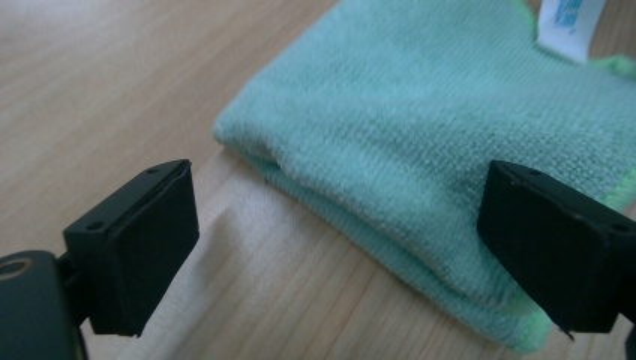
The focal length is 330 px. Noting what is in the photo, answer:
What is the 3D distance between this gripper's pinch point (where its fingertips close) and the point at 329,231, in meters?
0.01

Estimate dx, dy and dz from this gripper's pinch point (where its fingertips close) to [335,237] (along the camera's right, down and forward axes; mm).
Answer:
(-4, 14, 3)

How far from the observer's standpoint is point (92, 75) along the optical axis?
13.4 centimetres

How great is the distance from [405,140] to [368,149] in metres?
0.01

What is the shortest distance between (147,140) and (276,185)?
5.4cm

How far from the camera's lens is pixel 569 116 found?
90 mm

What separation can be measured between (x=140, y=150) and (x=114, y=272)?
0.07 meters

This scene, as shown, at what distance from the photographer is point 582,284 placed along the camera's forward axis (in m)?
0.06

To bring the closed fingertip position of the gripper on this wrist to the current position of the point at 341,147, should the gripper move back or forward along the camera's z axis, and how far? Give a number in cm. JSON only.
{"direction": "back", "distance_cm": 2.1}

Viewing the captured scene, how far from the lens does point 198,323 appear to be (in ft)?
0.34

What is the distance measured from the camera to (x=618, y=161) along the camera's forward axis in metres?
0.08

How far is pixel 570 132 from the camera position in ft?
0.28

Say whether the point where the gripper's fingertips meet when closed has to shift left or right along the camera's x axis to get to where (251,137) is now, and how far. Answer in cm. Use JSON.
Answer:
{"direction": "left", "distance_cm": 3.0}

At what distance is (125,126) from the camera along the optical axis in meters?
0.13

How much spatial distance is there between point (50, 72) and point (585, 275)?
0.615ft

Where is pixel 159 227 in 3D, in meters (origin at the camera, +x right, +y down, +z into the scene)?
(-0.037, 0.011, 0.076)

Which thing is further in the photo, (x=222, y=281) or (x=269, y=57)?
(x=269, y=57)

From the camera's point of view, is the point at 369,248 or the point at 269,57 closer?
the point at 369,248

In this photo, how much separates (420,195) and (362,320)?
0.156 feet

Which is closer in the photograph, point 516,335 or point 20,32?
point 516,335

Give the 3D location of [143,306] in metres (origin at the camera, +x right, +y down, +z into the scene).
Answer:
(-0.038, 0.028, 0.070)

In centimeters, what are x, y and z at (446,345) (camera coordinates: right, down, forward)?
(4.2, 5.4, 10.5)

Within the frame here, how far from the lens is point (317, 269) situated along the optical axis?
112 mm

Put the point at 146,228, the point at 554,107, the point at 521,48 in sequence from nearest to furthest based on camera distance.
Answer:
1. the point at 146,228
2. the point at 554,107
3. the point at 521,48

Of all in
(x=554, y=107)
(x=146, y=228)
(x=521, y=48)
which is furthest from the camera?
(x=521, y=48)

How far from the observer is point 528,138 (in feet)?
0.29

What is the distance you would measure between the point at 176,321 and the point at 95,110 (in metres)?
0.09
